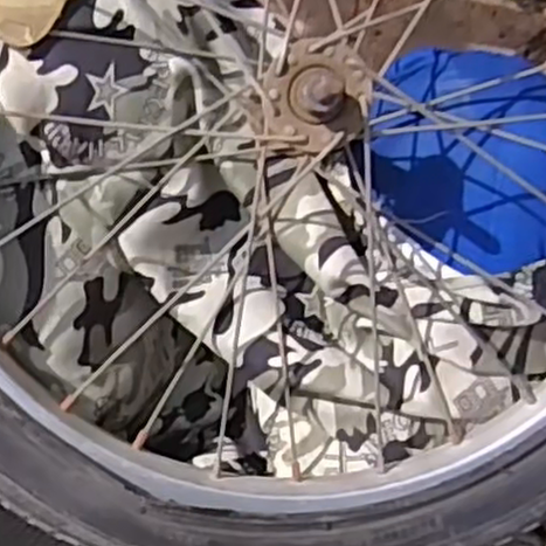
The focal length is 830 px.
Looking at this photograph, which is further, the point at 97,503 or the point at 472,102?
the point at 472,102

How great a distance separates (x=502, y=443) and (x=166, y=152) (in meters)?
0.198

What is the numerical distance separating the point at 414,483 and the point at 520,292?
3.94 inches

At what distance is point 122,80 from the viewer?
363 millimetres

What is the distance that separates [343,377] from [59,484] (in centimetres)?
13.6

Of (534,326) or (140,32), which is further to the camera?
(534,326)

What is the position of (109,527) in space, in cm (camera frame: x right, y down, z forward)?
(-7.0, 11.0, 34.8)

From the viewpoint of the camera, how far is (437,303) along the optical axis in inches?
15.18

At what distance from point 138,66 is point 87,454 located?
17.2cm

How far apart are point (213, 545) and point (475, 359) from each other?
0.145 meters

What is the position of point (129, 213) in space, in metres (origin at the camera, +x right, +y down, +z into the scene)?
(-0.065, -0.027, 0.371)

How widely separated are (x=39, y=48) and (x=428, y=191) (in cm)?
18.7

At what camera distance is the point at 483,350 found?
0.387 metres

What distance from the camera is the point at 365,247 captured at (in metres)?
0.401

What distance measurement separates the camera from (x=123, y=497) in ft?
1.139

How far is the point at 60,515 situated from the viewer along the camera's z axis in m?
0.347

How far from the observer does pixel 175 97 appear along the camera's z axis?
0.374 meters

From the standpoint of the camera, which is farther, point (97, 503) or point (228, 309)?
point (228, 309)

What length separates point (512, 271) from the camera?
0.391 m

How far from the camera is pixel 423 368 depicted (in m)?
0.390

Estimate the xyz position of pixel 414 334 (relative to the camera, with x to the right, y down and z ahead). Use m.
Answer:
(0.065, 0.029, 0.390)
